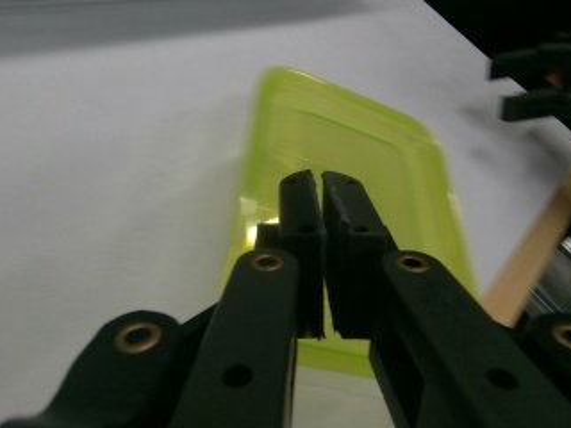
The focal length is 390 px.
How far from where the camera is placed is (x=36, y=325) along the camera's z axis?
141 mm

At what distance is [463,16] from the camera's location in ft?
1.894

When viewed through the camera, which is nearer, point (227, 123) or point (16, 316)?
point (16, 316)

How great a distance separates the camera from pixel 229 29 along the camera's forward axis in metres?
0.304

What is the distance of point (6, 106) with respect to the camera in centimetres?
18.7

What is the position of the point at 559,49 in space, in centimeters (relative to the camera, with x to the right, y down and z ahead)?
(24.6, -14.8, 34.1)

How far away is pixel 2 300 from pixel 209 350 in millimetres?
127

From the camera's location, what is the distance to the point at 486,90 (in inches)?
17.74

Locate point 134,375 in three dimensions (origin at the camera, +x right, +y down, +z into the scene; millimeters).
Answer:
(-21, 22, 53)

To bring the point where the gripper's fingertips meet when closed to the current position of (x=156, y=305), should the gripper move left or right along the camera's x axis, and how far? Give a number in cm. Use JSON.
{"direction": "left", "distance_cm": 6.0}

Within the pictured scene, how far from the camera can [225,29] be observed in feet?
0.991

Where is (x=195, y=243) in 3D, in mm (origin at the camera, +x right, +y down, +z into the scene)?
(-43, 14, 186)

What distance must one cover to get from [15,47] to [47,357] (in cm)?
17.0

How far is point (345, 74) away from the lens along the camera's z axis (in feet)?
1.109

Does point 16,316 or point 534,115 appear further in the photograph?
point 534,115

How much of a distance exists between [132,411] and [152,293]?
0.122m

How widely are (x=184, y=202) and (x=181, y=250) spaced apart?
28mm

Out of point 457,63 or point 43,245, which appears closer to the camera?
point 43,245

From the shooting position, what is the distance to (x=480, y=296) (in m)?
0.243

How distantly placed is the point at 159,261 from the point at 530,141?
42.2 cm

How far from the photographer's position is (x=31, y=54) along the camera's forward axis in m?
0.211

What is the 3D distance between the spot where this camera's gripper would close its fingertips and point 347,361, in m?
0.103

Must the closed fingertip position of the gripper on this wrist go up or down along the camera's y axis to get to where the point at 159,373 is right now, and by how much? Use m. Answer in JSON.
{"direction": "down", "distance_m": 0.027}

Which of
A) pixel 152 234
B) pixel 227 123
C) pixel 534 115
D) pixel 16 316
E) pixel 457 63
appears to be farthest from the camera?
pixel 457 63

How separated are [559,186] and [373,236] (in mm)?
400

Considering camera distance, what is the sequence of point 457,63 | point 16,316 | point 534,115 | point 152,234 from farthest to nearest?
1. point 457,63
2. point 534,115
3. point 152,234
4. point 16,316

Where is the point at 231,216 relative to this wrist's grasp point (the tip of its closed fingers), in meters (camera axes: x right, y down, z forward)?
(-0.035, 0.006, 0.096)
